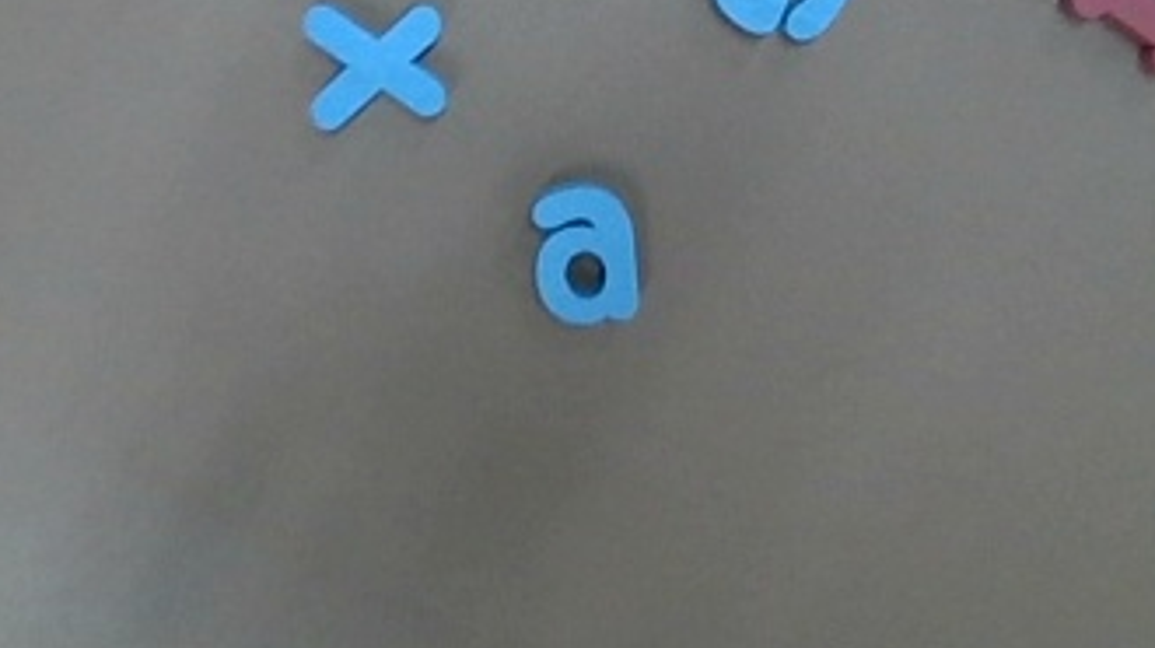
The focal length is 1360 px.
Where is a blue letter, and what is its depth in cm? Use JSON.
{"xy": [589, 225], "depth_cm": 32.2}
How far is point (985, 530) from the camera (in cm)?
33.9
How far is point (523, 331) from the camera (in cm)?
33.2
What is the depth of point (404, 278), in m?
0.330
